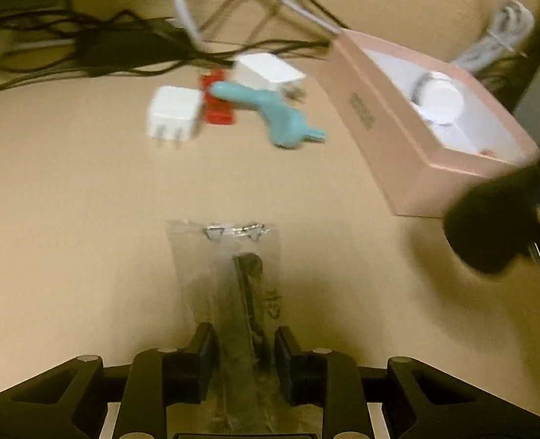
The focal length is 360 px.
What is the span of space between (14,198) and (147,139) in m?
0.10

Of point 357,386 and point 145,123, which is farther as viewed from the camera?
point 145,123

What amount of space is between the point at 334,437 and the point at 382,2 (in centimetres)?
45.5

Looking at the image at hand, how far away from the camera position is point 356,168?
0.29m

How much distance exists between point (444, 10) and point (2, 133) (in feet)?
1.67

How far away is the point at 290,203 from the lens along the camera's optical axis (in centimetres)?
24.4

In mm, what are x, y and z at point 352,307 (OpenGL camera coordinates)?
(48, -50, -203)

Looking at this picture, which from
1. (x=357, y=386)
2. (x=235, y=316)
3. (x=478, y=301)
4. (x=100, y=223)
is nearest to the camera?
(x=357, y=386)

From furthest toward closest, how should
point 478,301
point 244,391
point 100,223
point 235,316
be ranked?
1. point 478,301
2. point 100,223
3. point 235,316
4. point 244,391

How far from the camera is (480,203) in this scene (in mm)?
111

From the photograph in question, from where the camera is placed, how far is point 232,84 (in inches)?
11.06

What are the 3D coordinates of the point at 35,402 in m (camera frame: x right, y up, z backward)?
(-0.052, -0.040, -0.062)

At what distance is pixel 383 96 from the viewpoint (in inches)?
10.83

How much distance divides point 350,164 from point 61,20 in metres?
0.33

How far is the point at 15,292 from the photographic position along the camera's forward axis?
0.15m

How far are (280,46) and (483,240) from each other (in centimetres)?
37.1

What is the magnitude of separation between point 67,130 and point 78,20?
16.1 cm

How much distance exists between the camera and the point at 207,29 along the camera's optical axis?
1.221ft

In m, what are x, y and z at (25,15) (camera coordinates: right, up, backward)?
(-0.264, 0.237, -0.291)

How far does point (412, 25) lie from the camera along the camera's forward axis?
0.40 m

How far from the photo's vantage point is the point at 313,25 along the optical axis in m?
0.39

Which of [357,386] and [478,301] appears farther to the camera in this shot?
[478,301]

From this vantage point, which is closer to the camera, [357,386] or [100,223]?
[357,386]
